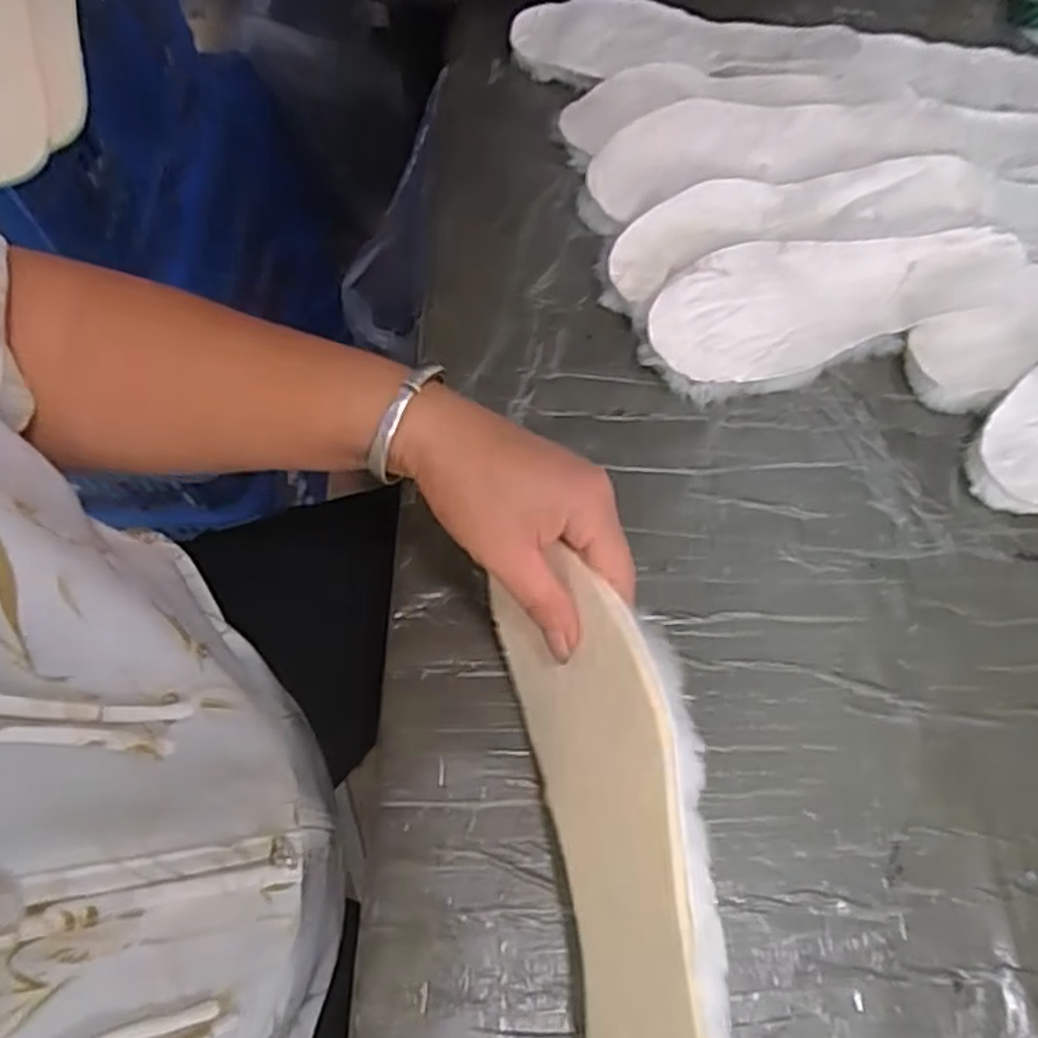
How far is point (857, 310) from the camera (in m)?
0.506
